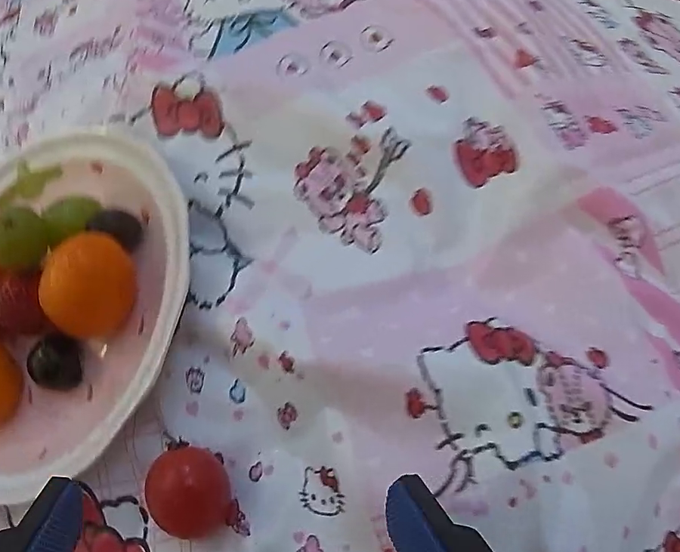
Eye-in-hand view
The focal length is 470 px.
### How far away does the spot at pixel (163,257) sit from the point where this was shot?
0.19 m

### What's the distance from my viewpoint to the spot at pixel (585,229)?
0.16 m

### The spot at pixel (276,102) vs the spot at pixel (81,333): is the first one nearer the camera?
no

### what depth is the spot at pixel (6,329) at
0.18 m

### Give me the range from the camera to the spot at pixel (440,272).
0.17 m

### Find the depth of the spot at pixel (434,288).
0.17 m

